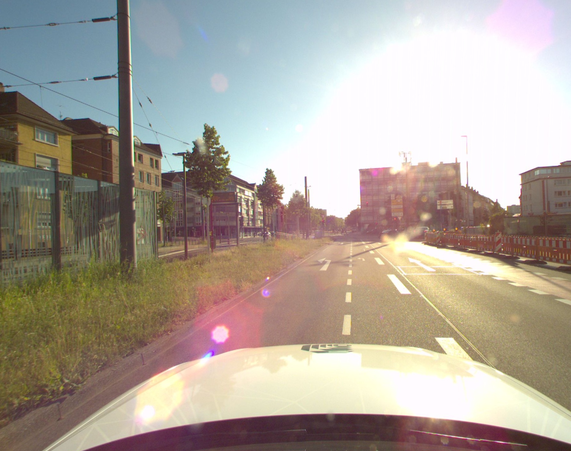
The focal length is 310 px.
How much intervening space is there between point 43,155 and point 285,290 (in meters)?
43.2

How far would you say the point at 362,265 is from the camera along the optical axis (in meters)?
12.5

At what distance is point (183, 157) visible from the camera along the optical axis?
45.2 feet

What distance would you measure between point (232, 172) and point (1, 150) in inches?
1489

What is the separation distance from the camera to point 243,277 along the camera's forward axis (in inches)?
341

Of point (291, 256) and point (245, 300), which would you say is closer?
point (245, 300)

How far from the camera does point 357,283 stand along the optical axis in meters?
8.57

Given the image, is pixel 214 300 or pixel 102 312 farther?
pixel 214 300

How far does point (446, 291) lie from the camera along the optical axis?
6.97 meters

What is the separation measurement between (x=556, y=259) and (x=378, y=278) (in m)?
7.80

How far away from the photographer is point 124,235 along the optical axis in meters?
8.64

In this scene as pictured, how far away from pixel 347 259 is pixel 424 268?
4.44m

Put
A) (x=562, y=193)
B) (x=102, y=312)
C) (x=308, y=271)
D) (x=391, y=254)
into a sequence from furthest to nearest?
(x=562, y=193) → (x=391, y=254) → (x=308, y=271) → (x=102, y=312)

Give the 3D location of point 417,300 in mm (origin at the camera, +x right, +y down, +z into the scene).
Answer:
(2852, 1590, 6263)

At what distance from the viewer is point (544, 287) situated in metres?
6.99

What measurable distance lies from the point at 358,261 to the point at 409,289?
6742 mm

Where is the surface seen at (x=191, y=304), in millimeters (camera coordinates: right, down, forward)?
(-1614, 1387, 5688)

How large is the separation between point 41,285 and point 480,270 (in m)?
12.3

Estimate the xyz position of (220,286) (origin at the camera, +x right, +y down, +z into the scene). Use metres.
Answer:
(-1.44, 1.39, 7.37)

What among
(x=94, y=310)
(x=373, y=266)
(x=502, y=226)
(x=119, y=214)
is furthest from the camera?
(x=502, y=226)

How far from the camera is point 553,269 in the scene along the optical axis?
32.7 feet

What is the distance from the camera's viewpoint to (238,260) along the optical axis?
13070mm

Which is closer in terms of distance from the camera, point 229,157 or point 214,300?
point 214,300
